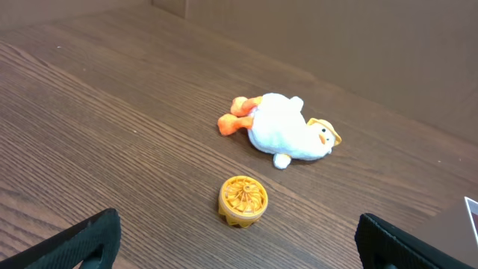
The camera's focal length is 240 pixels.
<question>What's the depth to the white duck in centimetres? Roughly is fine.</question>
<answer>about 31 cm</answer>
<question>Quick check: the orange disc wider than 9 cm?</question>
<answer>nope</answer>
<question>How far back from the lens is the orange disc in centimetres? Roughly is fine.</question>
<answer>about 25 cm</answer>
